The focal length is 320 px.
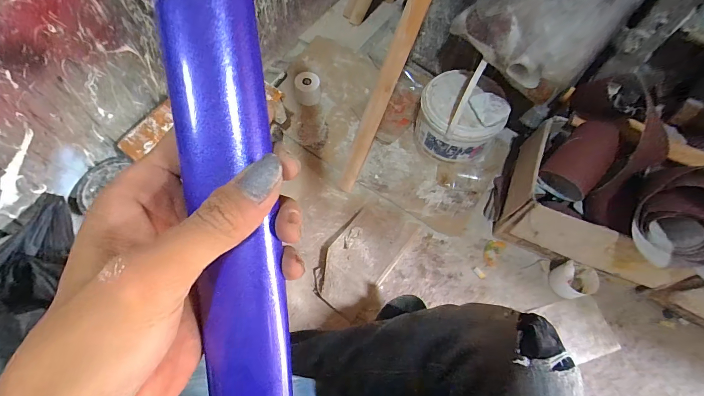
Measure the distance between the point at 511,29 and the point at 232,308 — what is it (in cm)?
58.9

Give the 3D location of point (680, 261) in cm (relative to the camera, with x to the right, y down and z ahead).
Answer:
(52.6, 10.2, 51.6)

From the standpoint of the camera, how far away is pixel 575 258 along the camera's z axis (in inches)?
24.45

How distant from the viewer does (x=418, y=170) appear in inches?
30.05

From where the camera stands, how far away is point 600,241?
556mm

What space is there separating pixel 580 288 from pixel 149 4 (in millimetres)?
963

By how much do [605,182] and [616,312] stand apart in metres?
0.29

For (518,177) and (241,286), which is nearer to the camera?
(241,286)

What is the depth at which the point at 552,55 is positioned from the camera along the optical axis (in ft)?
1.71

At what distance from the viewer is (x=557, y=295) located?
637 mm

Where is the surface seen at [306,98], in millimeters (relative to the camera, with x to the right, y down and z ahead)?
(-116, -253, 818)

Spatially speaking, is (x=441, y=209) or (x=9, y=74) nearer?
(x=9, y=74)

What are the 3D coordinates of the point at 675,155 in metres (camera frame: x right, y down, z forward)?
(0.558, -0.073, 0.556)

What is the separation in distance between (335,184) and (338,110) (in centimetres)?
21.9

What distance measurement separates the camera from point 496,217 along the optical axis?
71.0cm

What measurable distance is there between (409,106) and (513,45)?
329 millimetres

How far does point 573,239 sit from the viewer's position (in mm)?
592

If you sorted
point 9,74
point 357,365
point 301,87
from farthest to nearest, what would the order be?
point 301,87
point 9,74
point 357,365

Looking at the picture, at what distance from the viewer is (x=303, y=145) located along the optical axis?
79.9cm

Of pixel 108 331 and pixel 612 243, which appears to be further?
pixel 612 243

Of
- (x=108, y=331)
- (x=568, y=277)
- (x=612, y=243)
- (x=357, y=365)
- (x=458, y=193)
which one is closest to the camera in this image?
(x=108, y=331)

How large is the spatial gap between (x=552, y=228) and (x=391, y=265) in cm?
30.4

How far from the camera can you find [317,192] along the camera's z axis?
74.1 centimetres
